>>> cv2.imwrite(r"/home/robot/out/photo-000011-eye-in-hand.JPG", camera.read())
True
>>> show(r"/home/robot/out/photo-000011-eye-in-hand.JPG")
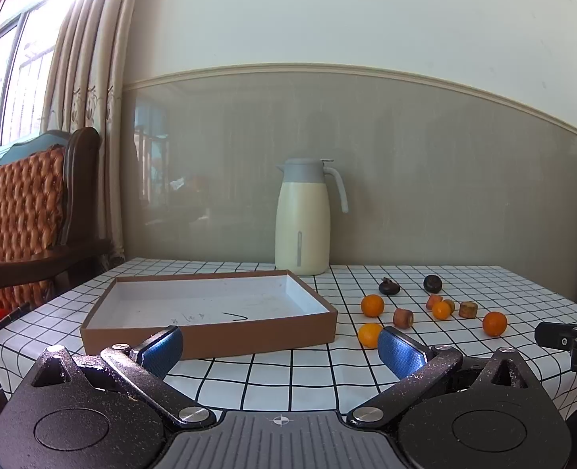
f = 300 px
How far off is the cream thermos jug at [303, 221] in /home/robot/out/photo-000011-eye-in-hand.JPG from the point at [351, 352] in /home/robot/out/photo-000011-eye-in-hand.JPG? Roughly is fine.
0.37 metres
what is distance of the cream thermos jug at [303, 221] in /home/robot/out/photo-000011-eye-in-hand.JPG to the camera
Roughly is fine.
0.68 metres
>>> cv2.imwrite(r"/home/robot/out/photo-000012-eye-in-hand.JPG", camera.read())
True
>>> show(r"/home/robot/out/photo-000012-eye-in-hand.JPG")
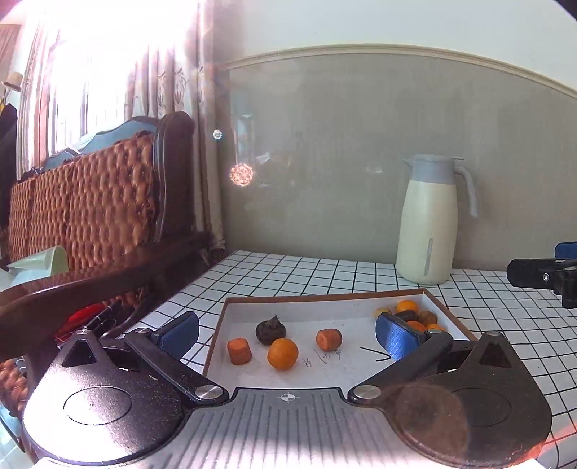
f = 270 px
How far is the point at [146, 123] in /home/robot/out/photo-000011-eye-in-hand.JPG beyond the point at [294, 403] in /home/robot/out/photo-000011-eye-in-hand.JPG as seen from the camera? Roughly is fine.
0.54 metres
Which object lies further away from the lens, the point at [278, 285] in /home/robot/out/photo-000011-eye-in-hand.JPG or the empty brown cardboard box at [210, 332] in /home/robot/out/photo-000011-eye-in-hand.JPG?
the point at [278, 285] in /home/robot/out/photo-000011-eye-in-hand.JPG
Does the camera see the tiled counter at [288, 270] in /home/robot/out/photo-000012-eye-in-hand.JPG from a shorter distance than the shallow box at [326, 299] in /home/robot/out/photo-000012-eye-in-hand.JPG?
no
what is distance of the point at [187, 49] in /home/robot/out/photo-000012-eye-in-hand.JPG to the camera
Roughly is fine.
0.59 metres
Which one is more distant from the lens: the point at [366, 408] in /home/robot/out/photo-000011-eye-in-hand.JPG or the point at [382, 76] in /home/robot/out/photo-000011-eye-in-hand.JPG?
the point at [382, 76] in /home/robot/out/photo-000011-eye-in-hand.JPG
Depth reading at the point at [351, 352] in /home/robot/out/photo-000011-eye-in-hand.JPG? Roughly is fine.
0.36 metres
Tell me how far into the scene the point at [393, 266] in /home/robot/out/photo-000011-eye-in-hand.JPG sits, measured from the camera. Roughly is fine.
0.80 metres
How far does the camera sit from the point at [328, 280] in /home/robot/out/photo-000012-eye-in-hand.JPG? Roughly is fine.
0.58 metres
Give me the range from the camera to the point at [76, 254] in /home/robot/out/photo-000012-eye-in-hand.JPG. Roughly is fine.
0.71 metres
